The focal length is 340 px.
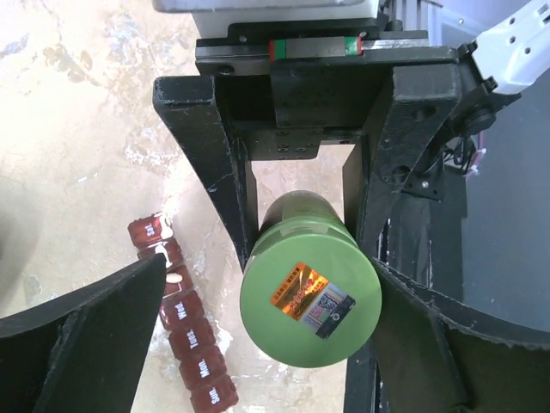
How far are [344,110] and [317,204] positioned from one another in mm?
51

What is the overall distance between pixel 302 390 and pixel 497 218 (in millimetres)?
370

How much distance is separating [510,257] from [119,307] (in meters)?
0.528

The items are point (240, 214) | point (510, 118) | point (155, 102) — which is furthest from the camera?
point (510, 118)

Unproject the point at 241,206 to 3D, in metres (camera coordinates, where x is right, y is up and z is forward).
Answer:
(-0.017, 0.001, 0.150)

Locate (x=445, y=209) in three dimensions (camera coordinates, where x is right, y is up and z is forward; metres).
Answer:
(0.231, 0.000, 0.466)

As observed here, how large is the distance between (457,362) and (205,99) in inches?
3.82

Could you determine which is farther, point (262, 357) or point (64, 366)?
point (262, 357)

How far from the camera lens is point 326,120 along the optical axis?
14.6 centimetres

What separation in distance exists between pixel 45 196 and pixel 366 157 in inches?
13.36

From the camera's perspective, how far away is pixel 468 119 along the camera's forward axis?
378 millimetres

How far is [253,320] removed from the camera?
0.118 meters

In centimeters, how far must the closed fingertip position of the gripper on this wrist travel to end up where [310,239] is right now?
4.2

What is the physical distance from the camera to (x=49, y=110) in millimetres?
366

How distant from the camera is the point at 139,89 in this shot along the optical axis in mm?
403

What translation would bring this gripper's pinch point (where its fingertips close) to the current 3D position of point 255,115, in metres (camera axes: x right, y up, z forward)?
(-0.003, 0.066, 0.002)

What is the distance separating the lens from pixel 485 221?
47.9 centimetres

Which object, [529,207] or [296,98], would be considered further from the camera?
[529,207]

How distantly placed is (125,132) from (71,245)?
137 mm

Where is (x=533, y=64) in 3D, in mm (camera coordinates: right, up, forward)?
(244, 139, 320)

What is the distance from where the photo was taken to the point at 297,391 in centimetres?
34.8

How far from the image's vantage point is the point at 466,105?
0.363 metres

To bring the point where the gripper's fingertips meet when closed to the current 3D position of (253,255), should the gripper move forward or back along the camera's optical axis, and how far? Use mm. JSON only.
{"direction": "back", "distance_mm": 26}

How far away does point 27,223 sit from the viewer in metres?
0.327

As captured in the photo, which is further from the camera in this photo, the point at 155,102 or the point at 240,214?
the point at 240,214

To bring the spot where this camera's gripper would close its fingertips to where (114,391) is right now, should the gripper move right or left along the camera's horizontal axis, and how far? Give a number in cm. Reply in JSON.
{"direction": "left", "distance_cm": 4.3}

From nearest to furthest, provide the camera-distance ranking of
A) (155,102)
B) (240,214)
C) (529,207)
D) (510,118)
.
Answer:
(155,102)
(240,214)
(529,207)
(510,118)
